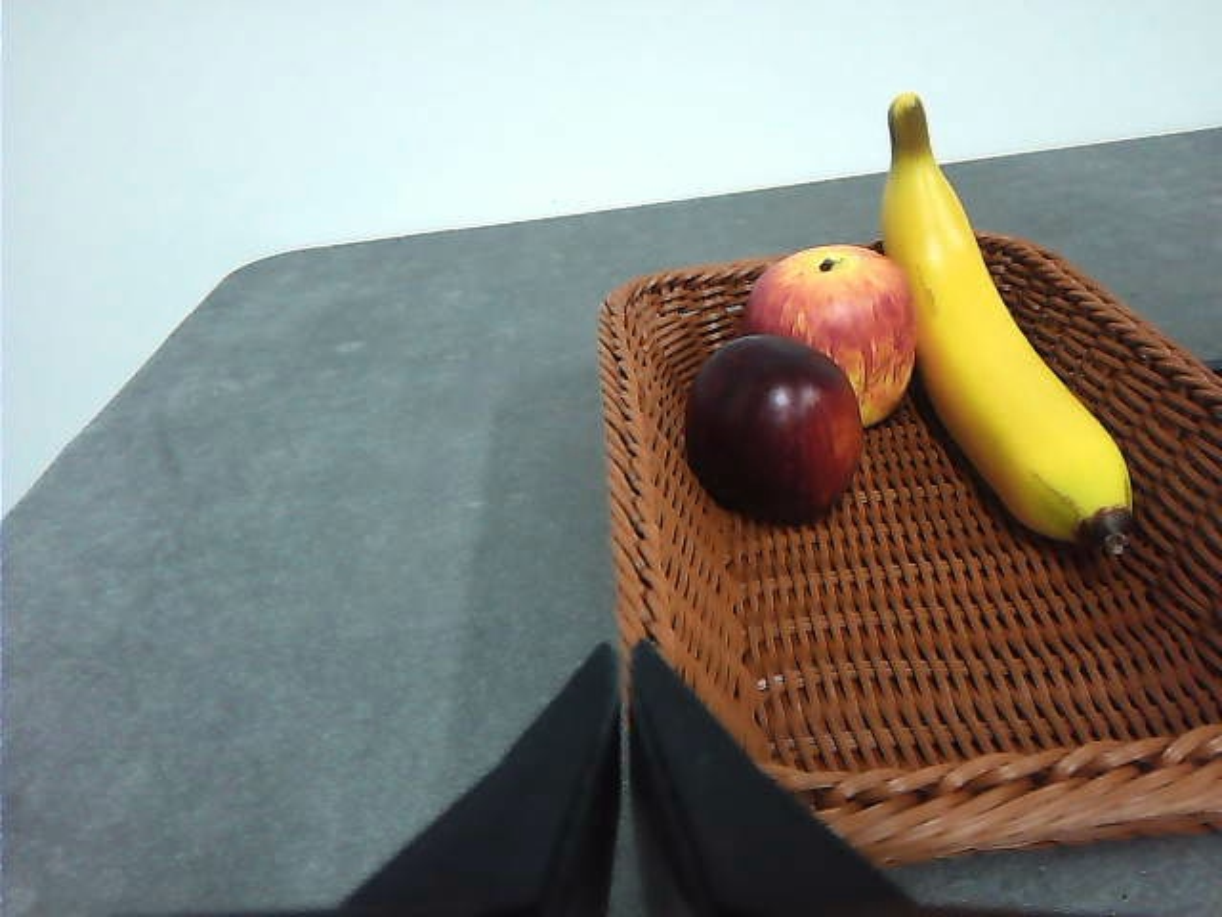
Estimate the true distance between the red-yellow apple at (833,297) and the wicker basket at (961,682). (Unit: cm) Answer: 15.1 centimetres
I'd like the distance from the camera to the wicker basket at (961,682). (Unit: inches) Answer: 9.9 inches
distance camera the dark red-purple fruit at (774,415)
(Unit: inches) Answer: 11.6 inches
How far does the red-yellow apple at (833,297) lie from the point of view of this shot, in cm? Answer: 33.1 centimetres
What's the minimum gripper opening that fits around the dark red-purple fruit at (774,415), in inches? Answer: 2.5 inches
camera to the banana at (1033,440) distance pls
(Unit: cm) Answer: 28.7 centimetres
